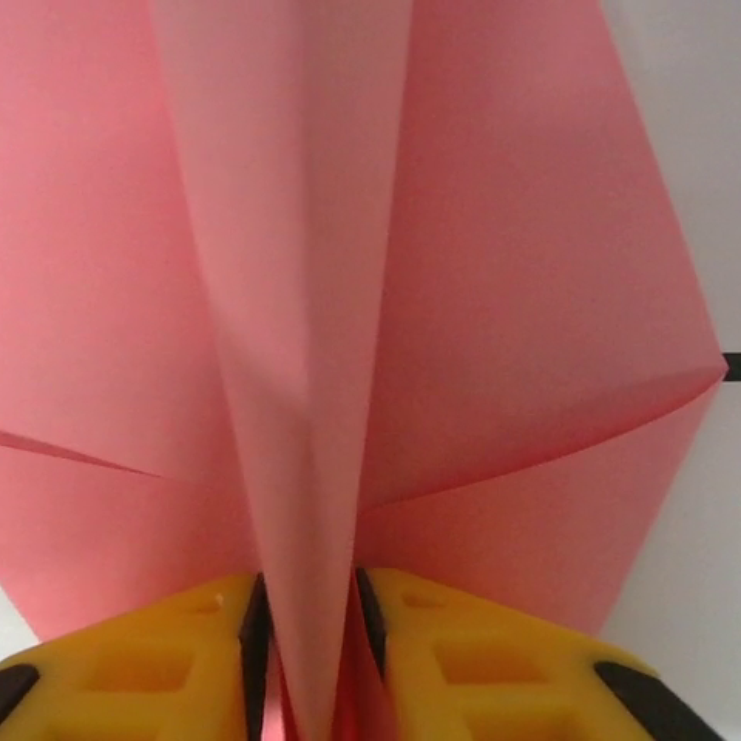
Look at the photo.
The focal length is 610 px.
The forward distance from the fingertips along the gripper's axis to the paper at (301, 289) is 0.6 inches.
In the wrist camera view, aligning the jaws with the paper at (301, 289) takes a move of 0.1 inches to the left and 1.8 inches up.
